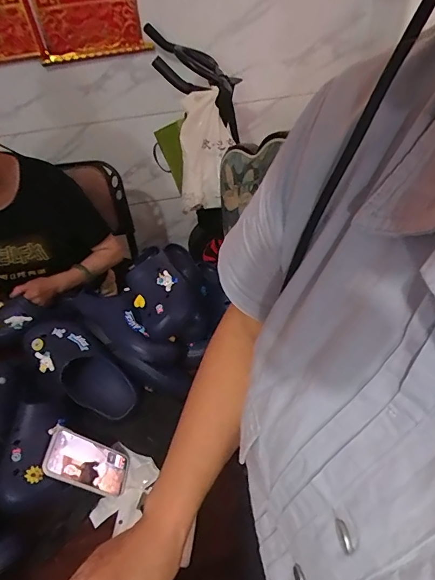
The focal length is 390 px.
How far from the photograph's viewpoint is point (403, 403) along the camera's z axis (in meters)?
0.177

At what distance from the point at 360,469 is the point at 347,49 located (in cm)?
180.4

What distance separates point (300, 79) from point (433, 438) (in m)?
1.748

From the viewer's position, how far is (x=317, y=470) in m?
0.208

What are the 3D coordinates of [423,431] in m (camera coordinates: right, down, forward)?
(0.090, 0.061, 0.170)

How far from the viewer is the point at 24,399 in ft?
2.398

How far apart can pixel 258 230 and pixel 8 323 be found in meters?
0.846

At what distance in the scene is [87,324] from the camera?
2.928 ft

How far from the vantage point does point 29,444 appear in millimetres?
694

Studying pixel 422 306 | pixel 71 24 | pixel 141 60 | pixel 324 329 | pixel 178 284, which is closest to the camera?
pixel 422 306

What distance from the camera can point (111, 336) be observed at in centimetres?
87.9

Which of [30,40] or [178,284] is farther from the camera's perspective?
[30,40]

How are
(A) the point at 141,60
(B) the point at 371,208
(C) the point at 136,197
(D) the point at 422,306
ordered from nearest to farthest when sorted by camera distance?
(D) the point at 422,306
(B) the point at 371,208
(A) the point at 141,60
(C) the point at 136,197

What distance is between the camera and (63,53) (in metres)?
1.461

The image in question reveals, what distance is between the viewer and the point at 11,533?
67.4cm

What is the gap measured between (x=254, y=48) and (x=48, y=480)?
5.195 feet

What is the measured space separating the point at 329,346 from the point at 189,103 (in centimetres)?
109.9

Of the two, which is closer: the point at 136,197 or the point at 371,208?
the point at 371,208

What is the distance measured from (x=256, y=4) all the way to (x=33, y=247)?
120.7cm

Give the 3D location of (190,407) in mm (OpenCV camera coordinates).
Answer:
(-29, 129, 430)

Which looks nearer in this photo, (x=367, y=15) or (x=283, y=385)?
(x=283, y=385)

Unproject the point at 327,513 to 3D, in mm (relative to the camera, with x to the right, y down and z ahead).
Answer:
(57, 116, 203)

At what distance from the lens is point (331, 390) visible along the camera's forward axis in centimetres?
20.8
